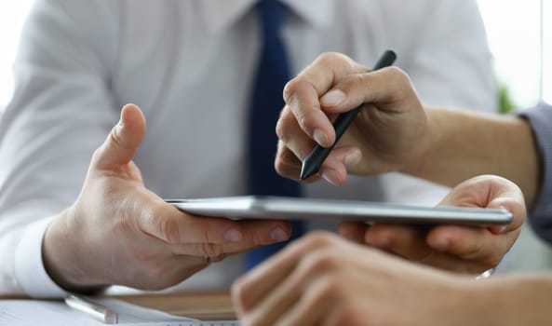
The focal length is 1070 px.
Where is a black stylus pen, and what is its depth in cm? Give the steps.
Pixel: (339, 127)
Edges: (302, 180), (393, 51)
Apparent size = sqrt((393 - 302)**2 + (180 - 51)**2) = 158 px
Actual size ~ 13.4 cm
Distance from the camera = focal length * actual size / apparent size = 1070 * 13.4 / 158 = 90.7 cm
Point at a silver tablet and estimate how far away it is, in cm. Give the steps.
Pixel: (340, 210)
Edges: (167, 201), (510, 218)
Apparent size = sqrt((510 - 167)**2 + (218 - 201)**2) = 343 px
Actual size ~ 21.6 cm
Distance from the camera = focal length * actual size / apparent size = 1070 * 21.6 / 343 = 67.4 cm
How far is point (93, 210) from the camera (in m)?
0.913
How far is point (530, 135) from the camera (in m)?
1.225
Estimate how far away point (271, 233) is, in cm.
79.6
